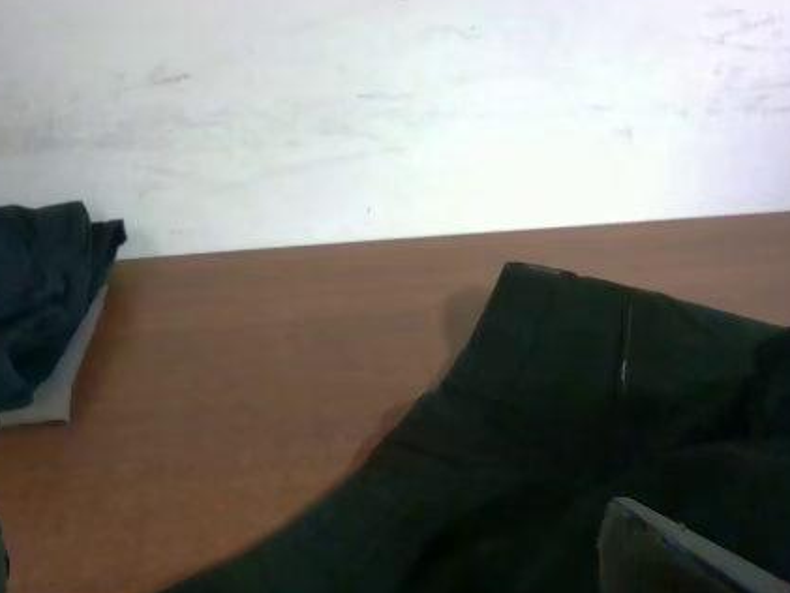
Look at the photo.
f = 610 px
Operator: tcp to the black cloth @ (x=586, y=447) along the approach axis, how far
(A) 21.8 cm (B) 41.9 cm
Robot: (A) 21.8 cm
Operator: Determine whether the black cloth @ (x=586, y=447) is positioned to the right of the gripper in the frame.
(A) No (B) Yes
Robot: (B) Yes
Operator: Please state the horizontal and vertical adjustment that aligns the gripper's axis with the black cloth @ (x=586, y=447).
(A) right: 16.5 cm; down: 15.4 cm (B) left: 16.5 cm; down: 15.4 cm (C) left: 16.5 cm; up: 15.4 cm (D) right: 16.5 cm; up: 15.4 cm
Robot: (A) right: 16.5 cm; down: 15.4 cm
